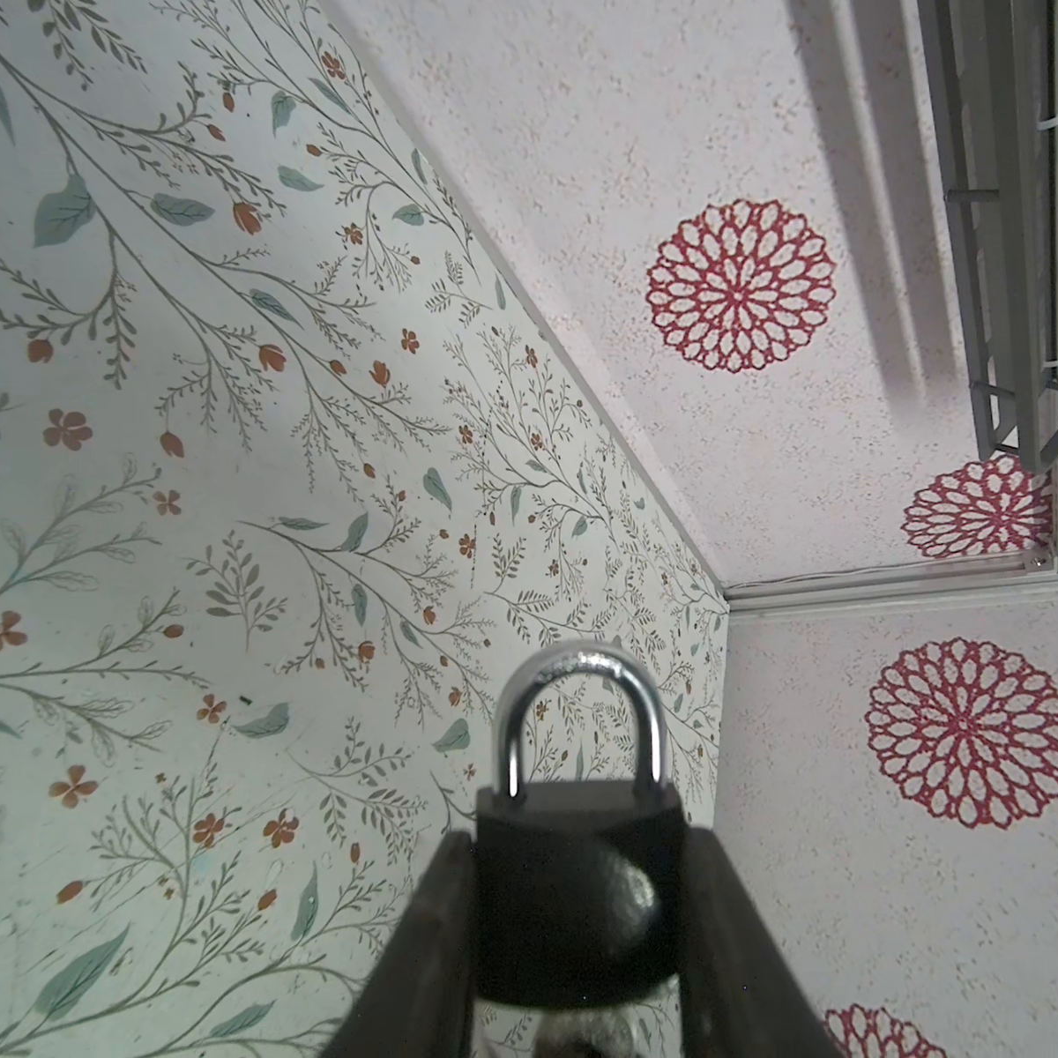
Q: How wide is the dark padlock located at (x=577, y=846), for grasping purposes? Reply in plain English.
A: Edge to edge, the dark padlock located at (x=577, y=846) spans 1.2 inches.
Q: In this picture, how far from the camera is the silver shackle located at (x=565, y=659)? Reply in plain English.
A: The camera is separated from the silver shackle located at (x=565, y=659) by 3.6 inches.
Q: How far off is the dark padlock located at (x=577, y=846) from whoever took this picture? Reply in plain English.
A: The dark padlock located at (x=577, y=846) is at a depth of 3.3 inches.
